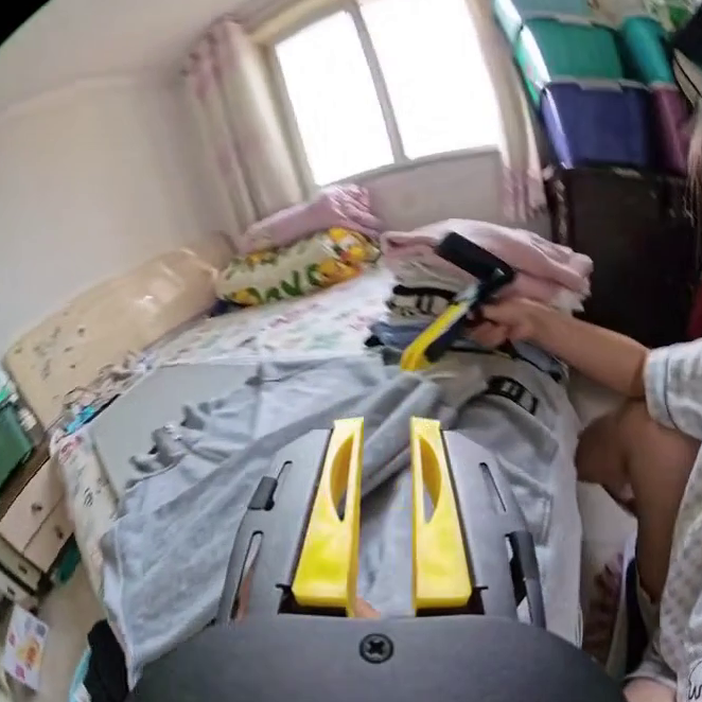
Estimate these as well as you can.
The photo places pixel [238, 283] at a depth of 309.4 cm.
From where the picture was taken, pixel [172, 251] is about 365.1 cm away.
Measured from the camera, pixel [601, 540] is 81.4 cm away.
